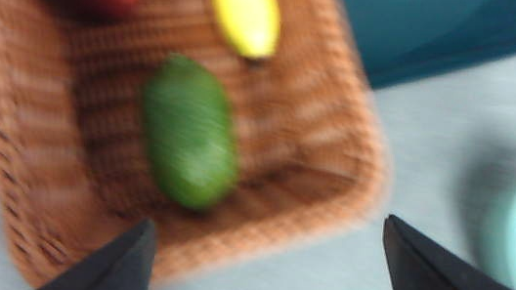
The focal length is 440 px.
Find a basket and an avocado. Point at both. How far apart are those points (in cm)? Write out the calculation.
Basket: pixel (343, 183), depth ≈ 25.7 cm
Avocado: pixel (188, 133), depth ≈ 23.1 cm
Offset in the image plane ≈ 9.0 cm
Depth offset = 25.7 - 23.1 = 2.6 cm
Straight-line distance = sqrt(offset in the image plane^2 + depth offset^2) = sqrt(9.0^2 + 2.6^2) = 9.4 cm
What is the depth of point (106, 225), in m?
0.255
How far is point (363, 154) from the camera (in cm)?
25.3
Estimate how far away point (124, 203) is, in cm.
26.9
